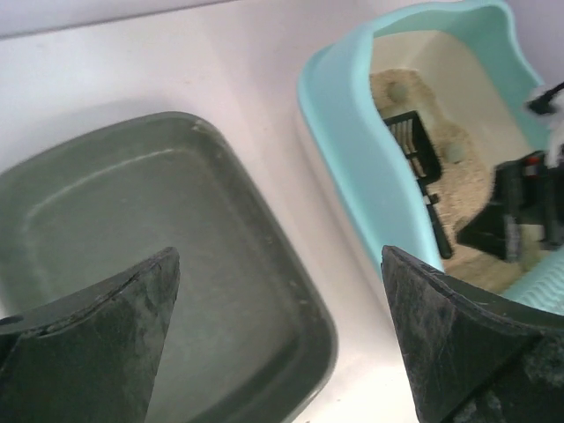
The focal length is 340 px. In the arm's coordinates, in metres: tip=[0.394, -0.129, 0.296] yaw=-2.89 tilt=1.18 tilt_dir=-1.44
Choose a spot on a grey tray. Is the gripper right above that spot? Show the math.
Grey tray: pixel (139, 187)
Spot straight below the gripper: (216, 291)
Gap right in the image ~ -0.097 m
Gap up in the image ~ 0.121 m
Image right, in the arm's axes = (cos(yaw), sin(yaw)) = (cos(-2.89), sin(-2.89)) = (-0.969, -0.249)
Image up, in the arm's axes = (-sin(yaw), cos(yaw)) = (0.249, -0.969)
Move = gap right * image right + gap up * image up = -0.097 * (-0.969, -0.249) + 0.121 * (0.249, -0.969) = (0.124, -0.093) m
Goal = tip + move = (0.394, -0.129) + (0.124, -0.093) = (0.518, -0.222) m
Length of the move = sqrt(0.124**2 + (-0.093)**2) = 0.155 m
Lined up (within 0.02 m)? 0.155 >= 0.02, so no
